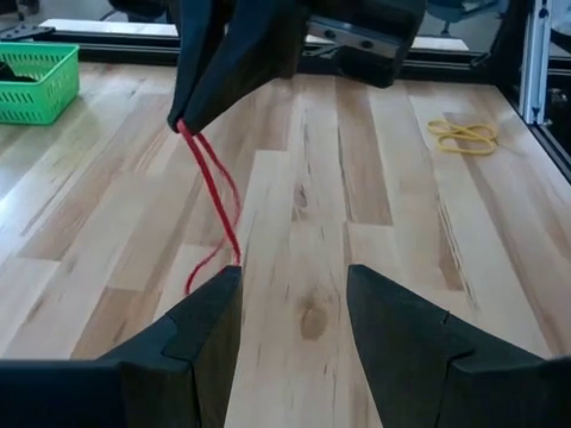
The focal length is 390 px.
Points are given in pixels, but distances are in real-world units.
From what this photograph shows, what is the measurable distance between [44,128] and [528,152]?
544 millimetres

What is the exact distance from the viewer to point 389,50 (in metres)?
0.200

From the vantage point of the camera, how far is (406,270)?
30.2 centimetres

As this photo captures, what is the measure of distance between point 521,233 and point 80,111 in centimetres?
49.3

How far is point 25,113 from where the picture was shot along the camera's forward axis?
418 millimetres

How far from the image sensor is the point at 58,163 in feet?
1.253

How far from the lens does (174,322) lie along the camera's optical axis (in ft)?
0.224

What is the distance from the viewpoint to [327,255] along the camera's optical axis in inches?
12.18

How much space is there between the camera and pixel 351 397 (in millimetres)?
228

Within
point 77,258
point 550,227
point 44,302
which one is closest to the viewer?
point 44,302

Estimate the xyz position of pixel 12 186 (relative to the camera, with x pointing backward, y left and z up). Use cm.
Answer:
(-35.2, 26.1, 2.7)

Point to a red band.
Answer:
(212, 189)

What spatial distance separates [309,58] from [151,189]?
320mm

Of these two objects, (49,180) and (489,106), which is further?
(489,106)

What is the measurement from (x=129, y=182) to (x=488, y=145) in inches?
15.25

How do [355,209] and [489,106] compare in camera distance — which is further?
[489,106]

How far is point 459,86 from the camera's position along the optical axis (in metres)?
0.551

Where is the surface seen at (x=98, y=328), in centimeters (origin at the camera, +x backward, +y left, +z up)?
(-25.1, 12.6, -7.7)
